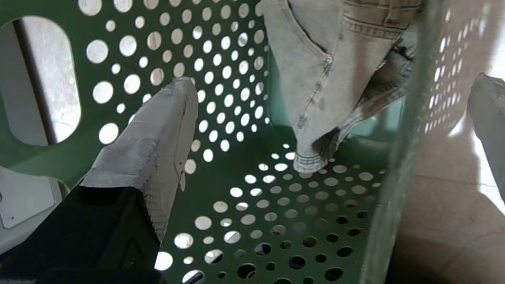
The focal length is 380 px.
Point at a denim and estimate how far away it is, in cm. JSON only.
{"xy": [333, 83], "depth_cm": 41.3}
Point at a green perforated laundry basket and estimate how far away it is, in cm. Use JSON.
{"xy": [279, 238], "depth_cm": 39.9}
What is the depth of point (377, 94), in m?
0.437
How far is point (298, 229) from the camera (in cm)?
41.1
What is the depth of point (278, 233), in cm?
40.9
